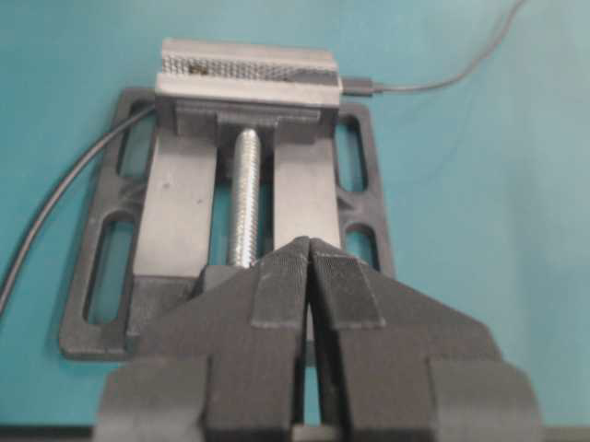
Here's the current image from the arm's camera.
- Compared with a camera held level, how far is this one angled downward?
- 50°
